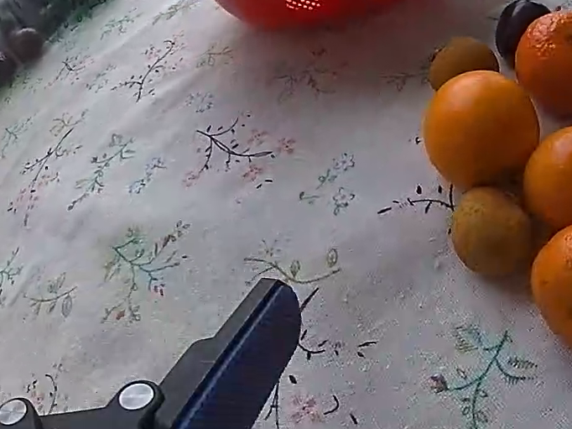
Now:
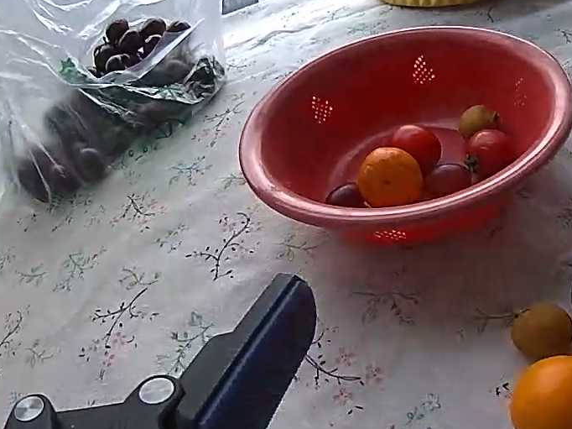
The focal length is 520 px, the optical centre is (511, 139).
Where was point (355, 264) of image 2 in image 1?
[272, 53]
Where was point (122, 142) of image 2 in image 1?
[57, 15]
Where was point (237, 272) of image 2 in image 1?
[159, 88]
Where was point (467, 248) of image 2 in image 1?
[388, 20]
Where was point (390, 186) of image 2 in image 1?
out of view
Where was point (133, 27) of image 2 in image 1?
out of view
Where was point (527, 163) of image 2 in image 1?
out of view
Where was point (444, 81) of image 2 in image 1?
out of view
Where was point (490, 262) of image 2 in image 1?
[411, 28]
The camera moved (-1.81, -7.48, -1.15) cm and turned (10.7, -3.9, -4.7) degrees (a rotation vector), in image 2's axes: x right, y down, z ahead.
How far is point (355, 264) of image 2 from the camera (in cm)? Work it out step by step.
In image 1: (272, 53)
Lens distortion: too large to triangulate
Estimated depth ~ 27.0 cm
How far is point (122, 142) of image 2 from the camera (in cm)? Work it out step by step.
In image 1: (57, 15)
Lens distortion: too large to triangulate
Estimated depth ~ 34.7 cm
